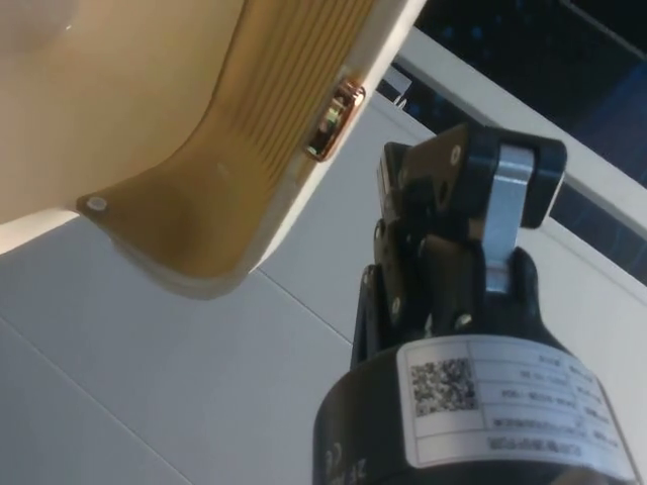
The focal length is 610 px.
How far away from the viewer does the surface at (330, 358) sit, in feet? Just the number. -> 4.0
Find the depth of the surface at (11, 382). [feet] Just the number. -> 4.2
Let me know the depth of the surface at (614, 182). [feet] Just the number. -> 5.1
